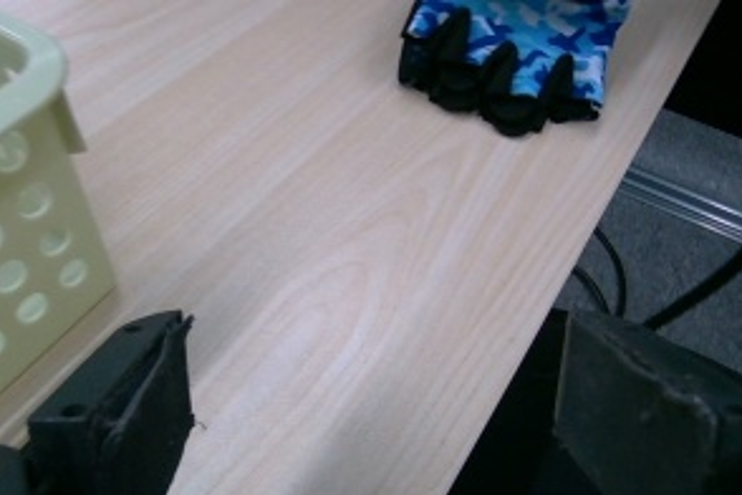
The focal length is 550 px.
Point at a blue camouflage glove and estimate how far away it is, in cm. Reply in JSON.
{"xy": [503, 56], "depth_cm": 23.1}
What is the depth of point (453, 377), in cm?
17.2
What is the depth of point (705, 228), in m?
1.12
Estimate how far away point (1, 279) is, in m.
0.14
